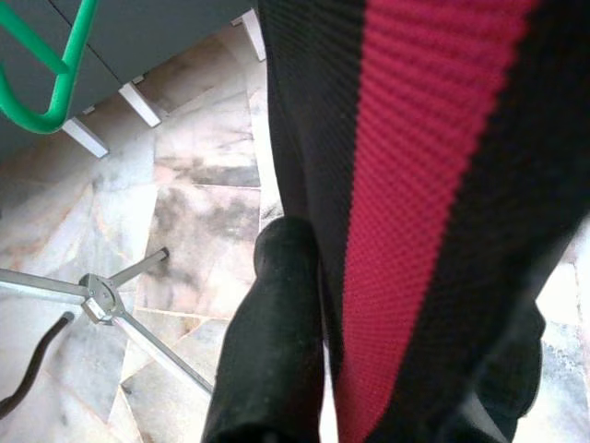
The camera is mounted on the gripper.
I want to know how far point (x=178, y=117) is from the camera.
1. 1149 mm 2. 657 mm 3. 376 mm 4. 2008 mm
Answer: 1
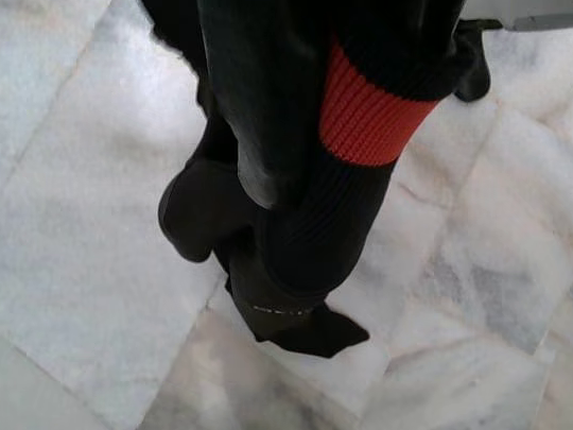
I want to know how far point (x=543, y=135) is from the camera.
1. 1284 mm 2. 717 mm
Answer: 2
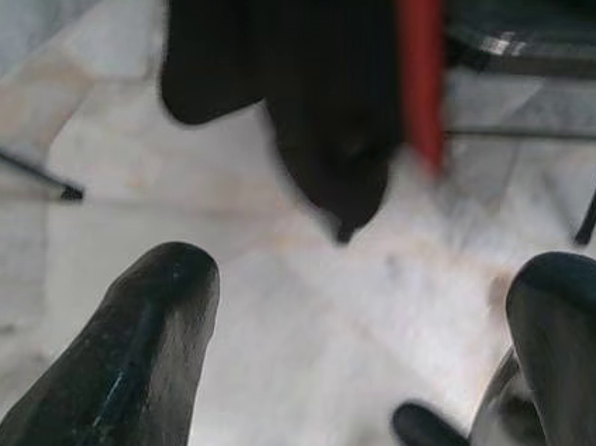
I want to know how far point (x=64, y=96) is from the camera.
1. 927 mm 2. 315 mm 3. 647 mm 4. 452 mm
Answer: 1
